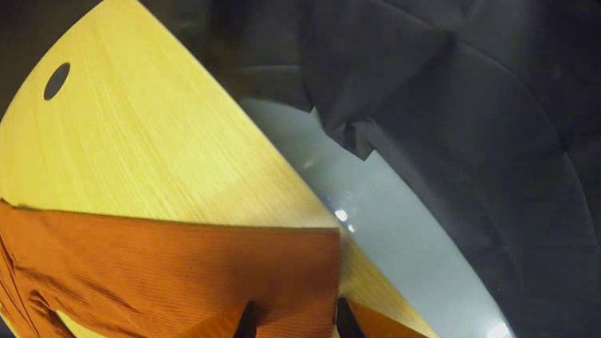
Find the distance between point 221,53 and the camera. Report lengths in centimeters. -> 63.5
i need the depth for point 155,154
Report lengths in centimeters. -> 16.0
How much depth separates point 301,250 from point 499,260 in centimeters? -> 53.3
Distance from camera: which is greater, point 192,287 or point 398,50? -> point 398,50
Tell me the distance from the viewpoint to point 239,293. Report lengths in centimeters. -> 13.8
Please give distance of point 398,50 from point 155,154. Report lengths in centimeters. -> 51.1
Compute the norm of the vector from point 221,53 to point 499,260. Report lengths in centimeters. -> 120.3
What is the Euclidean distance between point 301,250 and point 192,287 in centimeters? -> 8.0
